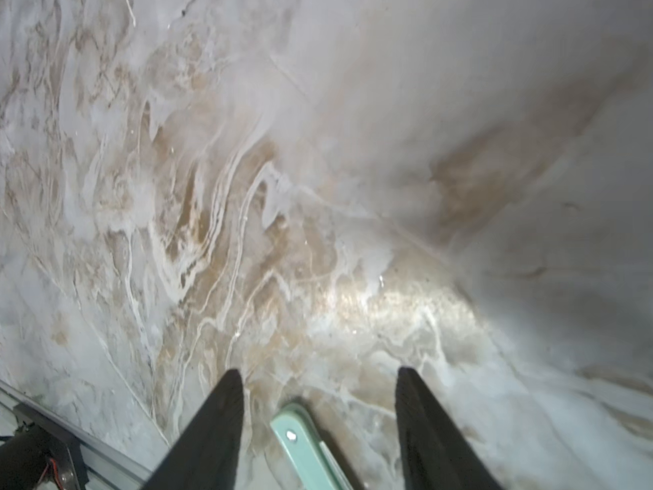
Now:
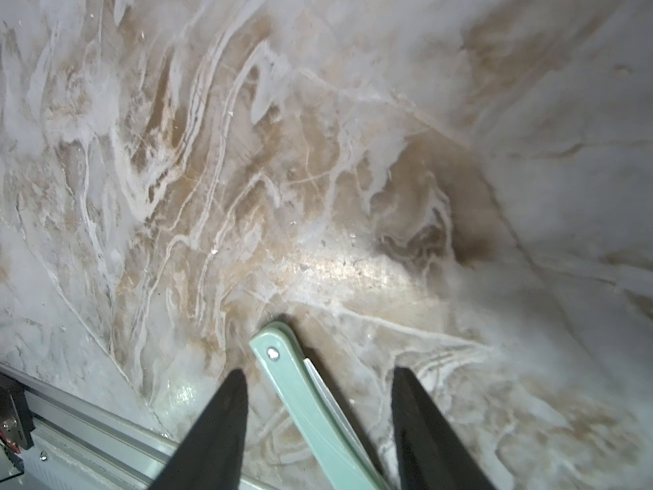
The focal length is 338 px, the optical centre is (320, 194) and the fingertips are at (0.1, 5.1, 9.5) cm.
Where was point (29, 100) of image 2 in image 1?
[84, 195]
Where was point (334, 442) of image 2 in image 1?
out of view
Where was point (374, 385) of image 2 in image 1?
[385, 471]
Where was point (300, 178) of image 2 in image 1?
[306, 277]
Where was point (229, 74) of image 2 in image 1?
[242, 186]
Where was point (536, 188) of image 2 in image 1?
[509, 303]
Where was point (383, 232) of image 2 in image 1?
[381, 331]
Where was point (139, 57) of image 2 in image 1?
[170, 167]
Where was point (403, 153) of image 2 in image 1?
[391, 263]
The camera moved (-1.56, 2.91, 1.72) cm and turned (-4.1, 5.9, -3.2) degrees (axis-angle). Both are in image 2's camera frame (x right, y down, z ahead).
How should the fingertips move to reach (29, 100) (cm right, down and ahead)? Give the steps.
In image 1: (84, 195)
Lens distortion: small, but non-square pixels can throw off triangulation
Depth ≈ 22.1 cm
Right of the camera ≈ -19.1 cm
Down from the camera ≈ -5.8 cm
Offset = (right, down, depth) - fingertips = (-19.1, -5.8, 22.1) - (0.1, 5.1, 9.5) = (-19.2, -10.9, 12.6) cm
Between the fingers? no
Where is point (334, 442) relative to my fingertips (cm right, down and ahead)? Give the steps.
In image 1: out of view, so can't triangulate
Depth ≈ 14.8 cm
Right of the camera ≈ 0.6 cm
Down from the camera ≈ 10.1 cm
Offset = (right, down, depth) - fingertips = (0.6, 10.1, 14.8) - (0.1, 5.1, 9.5) = (0.5, 5.0, 5.3) cm
Between the fingers? no
